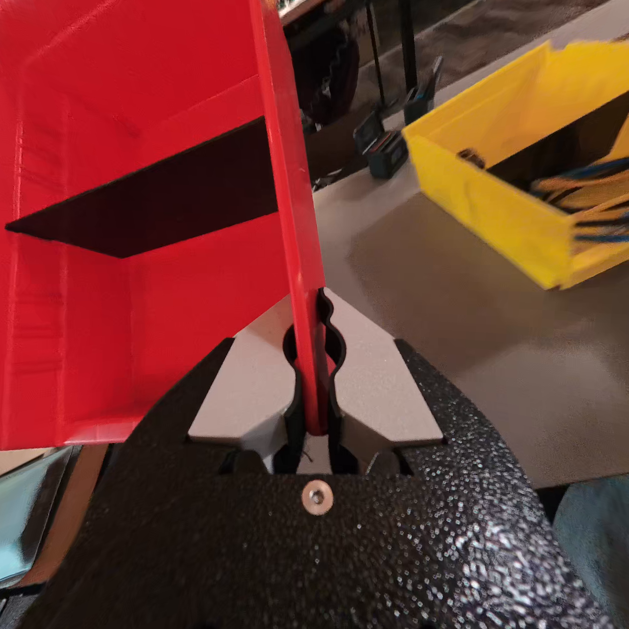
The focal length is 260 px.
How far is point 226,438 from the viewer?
0.208ft

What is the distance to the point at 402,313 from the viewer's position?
13.24 inches

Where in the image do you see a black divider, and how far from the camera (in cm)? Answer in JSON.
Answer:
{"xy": [153, 200], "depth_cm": 16.6}

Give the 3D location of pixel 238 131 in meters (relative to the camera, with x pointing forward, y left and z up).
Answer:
(0.126, 0.036, 0.087)

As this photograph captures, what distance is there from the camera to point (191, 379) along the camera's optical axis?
79 mm

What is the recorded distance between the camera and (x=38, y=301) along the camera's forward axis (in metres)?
0.184

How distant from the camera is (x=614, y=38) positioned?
0.469m

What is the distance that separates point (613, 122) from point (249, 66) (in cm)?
41.2

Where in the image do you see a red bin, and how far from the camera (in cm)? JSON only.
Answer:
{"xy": [136, 136], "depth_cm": 25.0}

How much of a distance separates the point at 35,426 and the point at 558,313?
1.462 feet

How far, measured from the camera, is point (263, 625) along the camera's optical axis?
0.120 feet

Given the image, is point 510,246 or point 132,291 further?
point 510,246

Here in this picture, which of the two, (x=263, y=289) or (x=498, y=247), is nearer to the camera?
(x=263, y=289)

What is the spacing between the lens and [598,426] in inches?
8.28

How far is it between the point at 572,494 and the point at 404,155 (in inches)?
21.32

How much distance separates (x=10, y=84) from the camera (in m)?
0.184

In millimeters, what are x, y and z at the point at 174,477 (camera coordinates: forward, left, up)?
(56, 30, -34)

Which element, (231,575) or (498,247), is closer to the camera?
(231,575)

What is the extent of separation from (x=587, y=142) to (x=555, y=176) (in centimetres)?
4.6
